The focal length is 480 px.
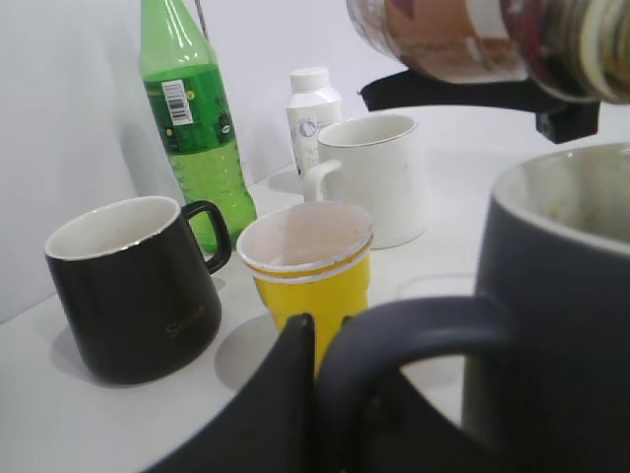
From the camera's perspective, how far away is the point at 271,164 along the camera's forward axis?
0.614m

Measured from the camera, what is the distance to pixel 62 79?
40.6 centimetres

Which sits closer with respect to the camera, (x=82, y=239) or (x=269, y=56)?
(x=82, y=239)

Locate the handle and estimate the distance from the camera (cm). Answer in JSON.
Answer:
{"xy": [413, 336], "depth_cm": 7.2}

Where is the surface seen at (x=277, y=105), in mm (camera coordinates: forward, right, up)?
(609, -48, 142)

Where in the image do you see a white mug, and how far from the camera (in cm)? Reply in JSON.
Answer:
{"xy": [374, 177], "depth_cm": 37.4}

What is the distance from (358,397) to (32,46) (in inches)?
16.43

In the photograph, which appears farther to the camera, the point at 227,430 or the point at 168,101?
the point at 168,101

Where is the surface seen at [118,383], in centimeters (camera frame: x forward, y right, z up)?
(29.9, -12.1, -10.1)

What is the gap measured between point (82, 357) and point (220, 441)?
0.278 meters

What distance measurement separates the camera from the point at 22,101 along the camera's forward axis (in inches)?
15.15

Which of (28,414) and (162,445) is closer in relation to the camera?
(162,445)

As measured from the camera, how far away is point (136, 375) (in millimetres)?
293

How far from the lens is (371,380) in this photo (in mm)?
75

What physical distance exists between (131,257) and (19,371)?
5.56 inches

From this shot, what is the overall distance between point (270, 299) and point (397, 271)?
0.463 feet

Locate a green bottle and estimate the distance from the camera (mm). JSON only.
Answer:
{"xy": [192, 118], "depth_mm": 383}

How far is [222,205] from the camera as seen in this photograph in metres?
0.423

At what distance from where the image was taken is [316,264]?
0.230m

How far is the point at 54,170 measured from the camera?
41.0cm
